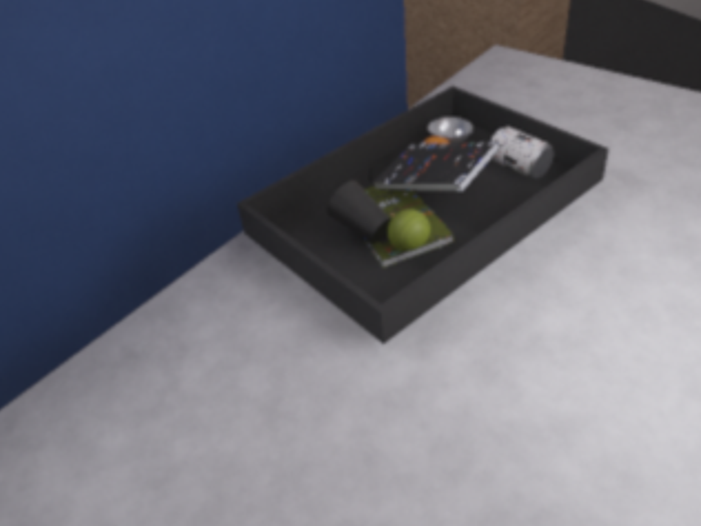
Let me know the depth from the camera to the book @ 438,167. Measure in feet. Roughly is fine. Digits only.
4
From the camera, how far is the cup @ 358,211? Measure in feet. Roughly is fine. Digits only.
4
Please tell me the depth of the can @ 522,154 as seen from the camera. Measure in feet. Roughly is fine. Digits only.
4
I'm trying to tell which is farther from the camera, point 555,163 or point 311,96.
point 311,96
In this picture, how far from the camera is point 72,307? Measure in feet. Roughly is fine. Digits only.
5
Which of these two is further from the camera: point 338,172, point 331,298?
point 338,172
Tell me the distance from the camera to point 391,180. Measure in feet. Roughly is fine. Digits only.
4
